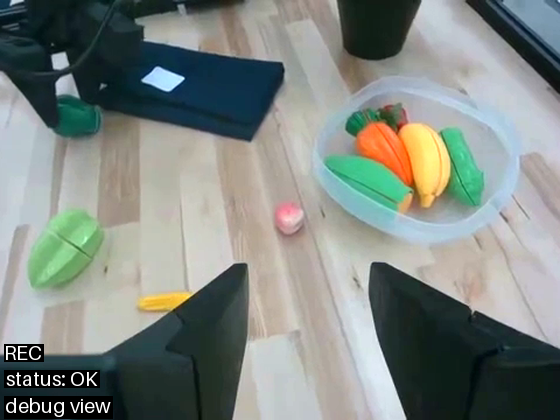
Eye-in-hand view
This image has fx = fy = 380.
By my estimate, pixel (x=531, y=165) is 389 mm from the camera.
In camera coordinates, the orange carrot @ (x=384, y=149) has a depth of 362 mm.
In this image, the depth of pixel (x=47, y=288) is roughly 351 mm.
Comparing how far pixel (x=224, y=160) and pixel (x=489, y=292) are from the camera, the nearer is pixel (x=489, y=292).
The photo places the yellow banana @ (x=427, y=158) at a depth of 350 mm.
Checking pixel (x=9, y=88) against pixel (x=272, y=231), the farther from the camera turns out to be pixel (x=9, y=88).
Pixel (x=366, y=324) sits 311 mm from the camera.
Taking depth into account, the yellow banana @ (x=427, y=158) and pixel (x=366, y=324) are 161 mm apart.
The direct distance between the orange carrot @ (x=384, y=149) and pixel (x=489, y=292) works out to 154 mm.
